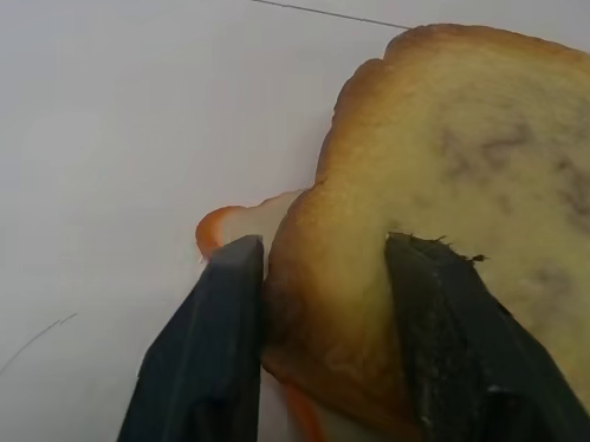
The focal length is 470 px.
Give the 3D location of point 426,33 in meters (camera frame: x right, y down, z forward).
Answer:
(0.041, -0.059, 0.146)

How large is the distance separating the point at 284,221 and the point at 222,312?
36mm

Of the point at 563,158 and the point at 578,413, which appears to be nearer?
the point at 578,413

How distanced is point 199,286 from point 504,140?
0.298 ft

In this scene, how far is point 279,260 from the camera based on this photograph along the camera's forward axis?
95mm

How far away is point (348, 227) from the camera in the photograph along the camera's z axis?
100 mm

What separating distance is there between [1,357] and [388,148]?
10.3cm

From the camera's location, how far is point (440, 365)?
0.075m

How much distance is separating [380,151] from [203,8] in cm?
12.4

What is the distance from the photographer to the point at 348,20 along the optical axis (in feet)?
0.671

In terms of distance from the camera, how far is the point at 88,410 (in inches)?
4.00

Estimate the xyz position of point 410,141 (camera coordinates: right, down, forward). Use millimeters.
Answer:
(29, -20, 118)

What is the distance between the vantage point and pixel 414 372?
0.086m

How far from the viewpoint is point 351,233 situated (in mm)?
100

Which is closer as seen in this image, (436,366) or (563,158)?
(436,366)

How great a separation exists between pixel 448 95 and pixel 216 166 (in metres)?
0.070

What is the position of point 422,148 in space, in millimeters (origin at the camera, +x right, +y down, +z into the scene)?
(32, -18, 117)

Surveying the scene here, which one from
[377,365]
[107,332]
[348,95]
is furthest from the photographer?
[348,95]

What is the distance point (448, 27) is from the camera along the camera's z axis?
151 millimetres

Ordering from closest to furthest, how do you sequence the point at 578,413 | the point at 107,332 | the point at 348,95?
the point at 578,413
the point at 107,332
the point at 348,95

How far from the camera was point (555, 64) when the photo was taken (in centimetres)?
14.9

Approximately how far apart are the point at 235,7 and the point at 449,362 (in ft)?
0.581

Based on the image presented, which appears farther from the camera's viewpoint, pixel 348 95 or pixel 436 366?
pixel 348 95
